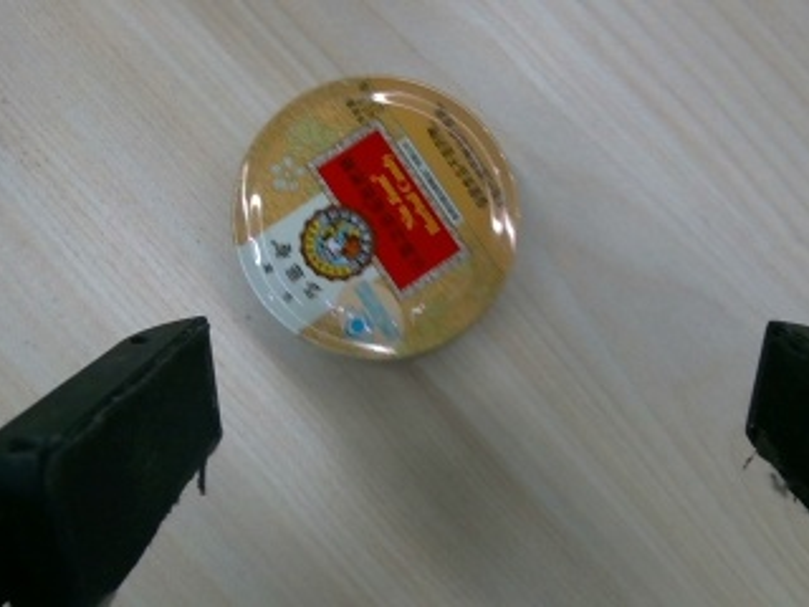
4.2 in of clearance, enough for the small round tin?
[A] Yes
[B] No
A
